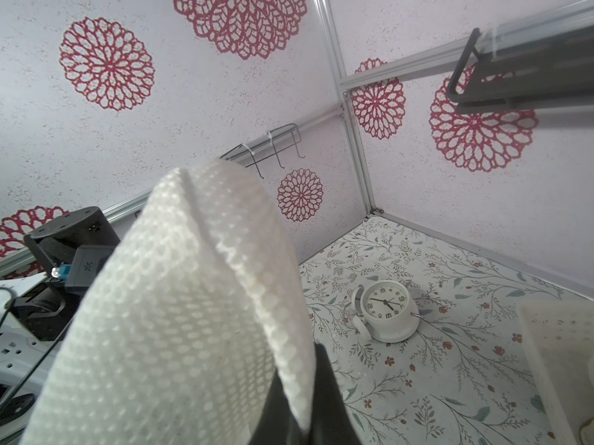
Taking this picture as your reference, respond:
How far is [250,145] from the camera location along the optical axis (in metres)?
0.702

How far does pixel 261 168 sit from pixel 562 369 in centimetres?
73.1

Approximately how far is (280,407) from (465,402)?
45.1 cm

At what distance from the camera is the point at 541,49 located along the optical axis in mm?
334

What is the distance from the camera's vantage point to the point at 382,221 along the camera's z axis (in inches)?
32.83

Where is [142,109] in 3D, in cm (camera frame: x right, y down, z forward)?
(-37.1, -25.4, 60.3)

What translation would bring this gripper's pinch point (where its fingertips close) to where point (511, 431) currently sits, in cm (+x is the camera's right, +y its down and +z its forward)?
(28.4, 21.2, 23.3)

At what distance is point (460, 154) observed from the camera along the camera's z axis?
56.3cm

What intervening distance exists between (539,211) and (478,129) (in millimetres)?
191

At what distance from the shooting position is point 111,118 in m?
0.585

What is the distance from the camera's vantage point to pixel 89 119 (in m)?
0.568

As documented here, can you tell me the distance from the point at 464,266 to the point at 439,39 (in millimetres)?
458

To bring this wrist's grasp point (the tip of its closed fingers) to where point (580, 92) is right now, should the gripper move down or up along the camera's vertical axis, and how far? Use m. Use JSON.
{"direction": "up", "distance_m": 0.194}

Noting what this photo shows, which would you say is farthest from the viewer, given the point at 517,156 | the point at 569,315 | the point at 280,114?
the point at 280,114

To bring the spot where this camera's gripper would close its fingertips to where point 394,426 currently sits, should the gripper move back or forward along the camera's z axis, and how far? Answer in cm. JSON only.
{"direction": "forward", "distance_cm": 28.6}

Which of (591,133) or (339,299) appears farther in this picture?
(339,299)

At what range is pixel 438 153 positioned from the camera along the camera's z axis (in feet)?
2.004

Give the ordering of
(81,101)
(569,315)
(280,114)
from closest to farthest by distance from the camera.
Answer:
(569,315)
(81,101)
(280,114)

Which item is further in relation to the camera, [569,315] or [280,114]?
[280,114]

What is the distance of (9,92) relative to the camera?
1.670 ft

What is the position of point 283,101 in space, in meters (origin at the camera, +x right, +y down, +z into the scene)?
(-0.039, -0.334, 0.731)

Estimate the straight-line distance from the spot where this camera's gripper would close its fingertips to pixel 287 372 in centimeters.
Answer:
2.8

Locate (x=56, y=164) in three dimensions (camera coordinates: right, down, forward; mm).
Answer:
(-538, -122, 568)

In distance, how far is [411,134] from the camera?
0.655m

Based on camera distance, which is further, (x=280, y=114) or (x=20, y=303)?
(x=280, y=114)

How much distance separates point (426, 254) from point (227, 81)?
67.6 cm

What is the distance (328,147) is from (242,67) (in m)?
0.341
